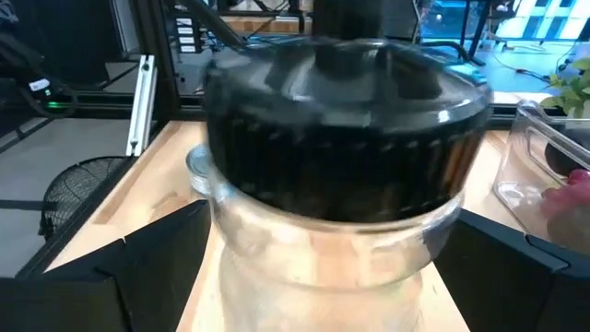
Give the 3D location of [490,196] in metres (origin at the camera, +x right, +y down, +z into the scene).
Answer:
(0.235, 0.040, 0.353)

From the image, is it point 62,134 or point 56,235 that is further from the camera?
point 62,134

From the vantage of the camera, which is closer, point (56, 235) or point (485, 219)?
point (485, 219)

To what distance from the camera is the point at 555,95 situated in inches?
18.25

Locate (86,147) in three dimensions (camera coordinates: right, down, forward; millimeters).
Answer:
(-1426, -114, 2044)

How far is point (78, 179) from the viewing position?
34.98 inches

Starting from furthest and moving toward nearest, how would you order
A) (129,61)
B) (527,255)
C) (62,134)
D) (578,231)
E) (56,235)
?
(129,61)
(62,134)
(56,235)
(578,231)
(527,255)

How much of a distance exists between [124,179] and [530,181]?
45.4cm

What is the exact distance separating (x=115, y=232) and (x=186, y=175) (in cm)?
10.6

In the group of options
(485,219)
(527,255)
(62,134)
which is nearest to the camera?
(527,255)

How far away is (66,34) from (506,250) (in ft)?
10.90

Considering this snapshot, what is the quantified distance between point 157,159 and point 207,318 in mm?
250

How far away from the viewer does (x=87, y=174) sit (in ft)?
2.91

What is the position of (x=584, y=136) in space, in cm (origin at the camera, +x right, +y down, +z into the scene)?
(30.8, -2.9, 31.5)

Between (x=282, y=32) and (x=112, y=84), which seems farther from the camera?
(x=112, y=84)

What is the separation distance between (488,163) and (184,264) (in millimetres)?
447

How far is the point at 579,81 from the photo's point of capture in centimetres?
42.7

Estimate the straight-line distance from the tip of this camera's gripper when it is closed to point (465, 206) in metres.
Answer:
0.29

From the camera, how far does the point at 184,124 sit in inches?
19.48

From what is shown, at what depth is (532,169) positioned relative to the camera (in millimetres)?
298

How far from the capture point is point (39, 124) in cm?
229.1

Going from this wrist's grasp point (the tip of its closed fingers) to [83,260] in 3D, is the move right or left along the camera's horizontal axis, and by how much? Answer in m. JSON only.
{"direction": "left", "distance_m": 0.055}

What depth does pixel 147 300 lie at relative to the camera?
68 mm

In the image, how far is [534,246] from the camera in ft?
0.23

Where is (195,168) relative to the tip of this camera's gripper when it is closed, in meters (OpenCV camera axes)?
(-0.120, -0.013, 0.226)

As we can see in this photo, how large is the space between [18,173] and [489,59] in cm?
496.0

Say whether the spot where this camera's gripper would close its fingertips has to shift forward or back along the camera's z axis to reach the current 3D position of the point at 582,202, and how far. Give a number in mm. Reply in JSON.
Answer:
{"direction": "forward", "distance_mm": 147}
